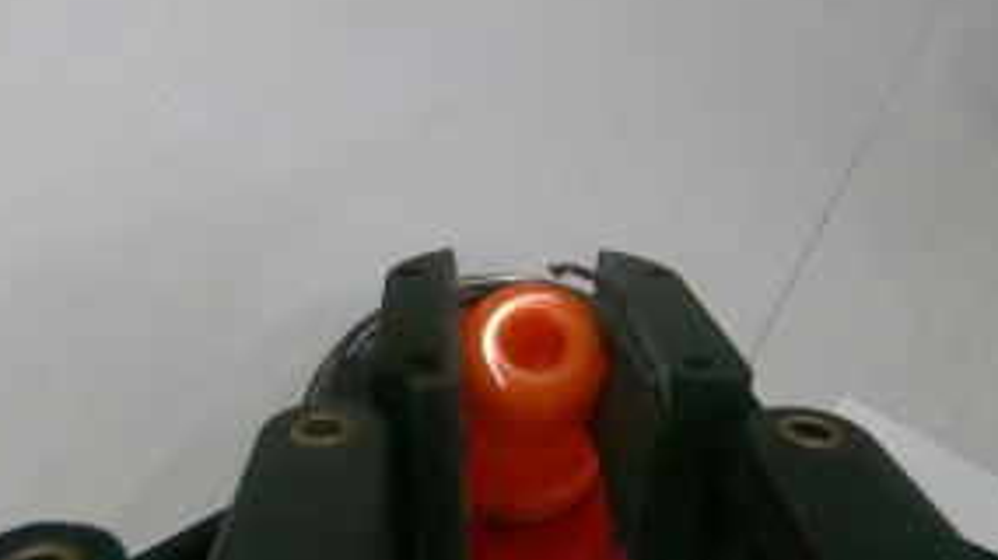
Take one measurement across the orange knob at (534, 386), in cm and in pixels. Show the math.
Physical size: about 3.1 cm
Edge pixels: (534, 285), (534, 516)
Size in pixels = 516 - 285 = 231 px
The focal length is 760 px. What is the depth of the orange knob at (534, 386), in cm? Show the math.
Depth = focal length * physical size / size in pixels = 760 * 3.1 / 231 = 10.2 cm
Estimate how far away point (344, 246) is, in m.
0.151
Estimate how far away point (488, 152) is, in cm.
16.7
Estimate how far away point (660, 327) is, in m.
0.085
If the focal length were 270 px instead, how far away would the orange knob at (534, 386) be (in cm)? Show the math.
Depth = focal length * physical size / size in pixels = 270 * 3.1 / 231 = 3.6 cm
